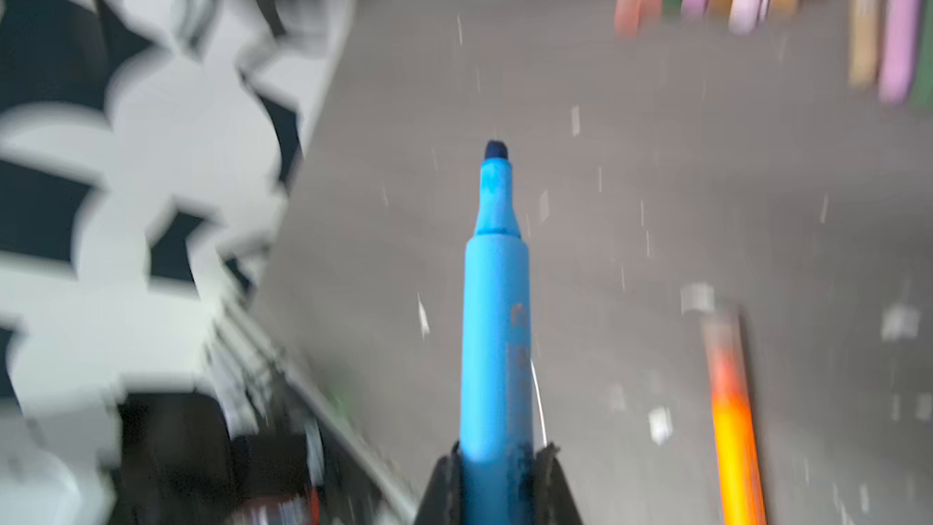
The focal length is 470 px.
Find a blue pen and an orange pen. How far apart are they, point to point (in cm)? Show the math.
Blue pen: at (494, 379), depth ≈ 8.9 cm
Orange pen: at (721, 327), depth ≈ 22.0 cm
Offset across the image ≈ 10.8 cm
Depth offset = 22.0 - 8.9 = 13.1 cm
Straight-line distance = √(offset across the image² + depth offset²) = √(10.8² + 13.1²) = 17.0 cm
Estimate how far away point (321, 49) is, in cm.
65.3
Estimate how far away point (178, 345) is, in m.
0.597
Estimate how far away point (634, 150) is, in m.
0.278
